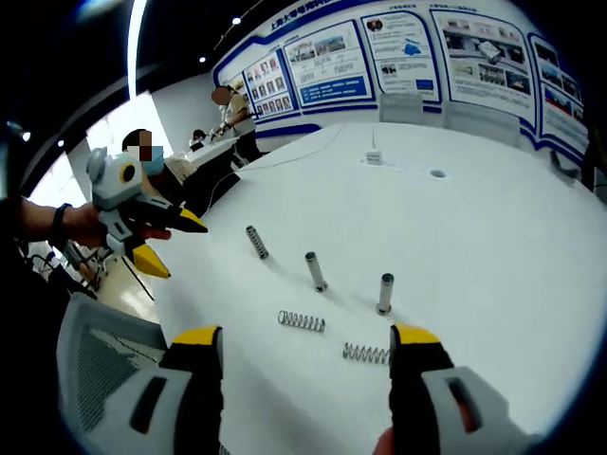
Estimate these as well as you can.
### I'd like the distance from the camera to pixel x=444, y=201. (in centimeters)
30.3 centimeters, roughly.

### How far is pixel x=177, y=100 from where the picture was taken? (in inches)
I'd say 115.0 inches.

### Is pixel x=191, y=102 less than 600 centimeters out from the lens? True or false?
True.

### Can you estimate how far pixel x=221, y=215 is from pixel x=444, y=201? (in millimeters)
Roughly 500 millimeters in a straight line.

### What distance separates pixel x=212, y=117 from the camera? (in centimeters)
Close to 365.7 centimeters.

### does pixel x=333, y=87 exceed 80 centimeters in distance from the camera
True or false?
True.

